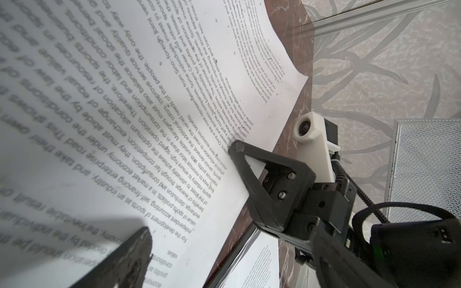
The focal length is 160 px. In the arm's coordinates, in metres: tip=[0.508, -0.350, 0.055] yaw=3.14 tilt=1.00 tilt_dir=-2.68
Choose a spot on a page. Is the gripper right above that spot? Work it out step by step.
Page: at (124, 99)
Going straight down, the gripper lands at: (183, 215)
Gap right in the image ≈ -0.035 m
Gap up in the image ≈ 0.073 m
Image right, in the arm's axes = (cos(yaw), sin(yaw)) = (cos(3.14), sin(3.14)) = (-1.000, 0.002)
Image up, in the arm's axes = (-sin(yaw), cos(yaw)) = (-0.002, -1.000)
Move = gap right × image right + gap up × image up = -0.035 × (-1.000, 0.002) + 0.073 × (-0.002, -1.000) = (0.035, -0.073) m
New position = tip + move = (0.508, -0.350) + (0.035, -0.073) = (0.543, -0.423) m
Length of the move = √(0.035² + (-0.073)²) = 0.081 m
Lined up (within 0.02 m)? 0.081 ≥ 0.02, so no
